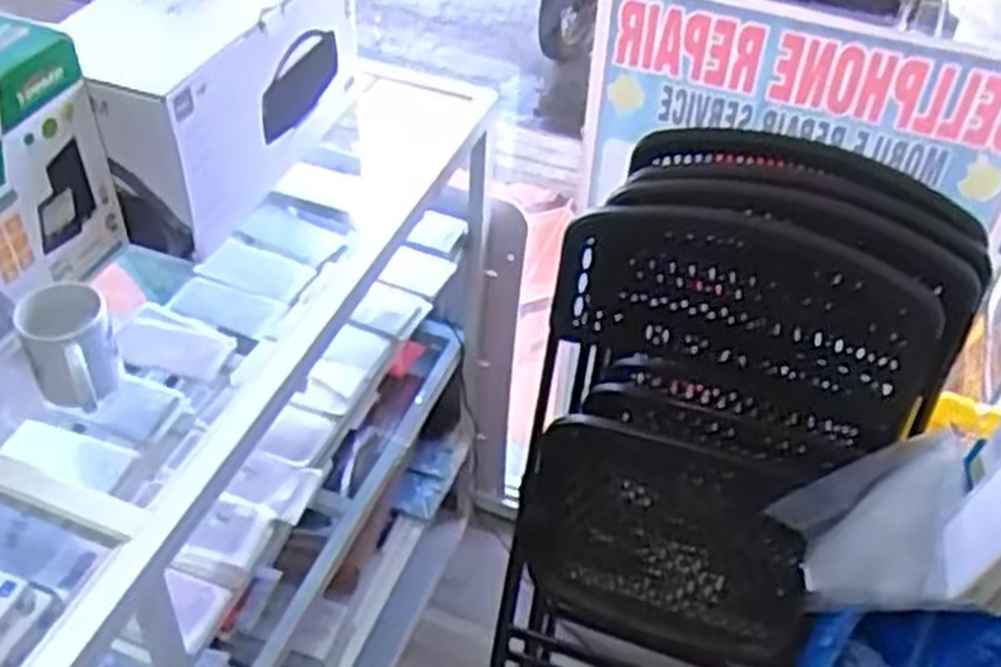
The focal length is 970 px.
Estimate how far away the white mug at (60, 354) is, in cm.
93.1
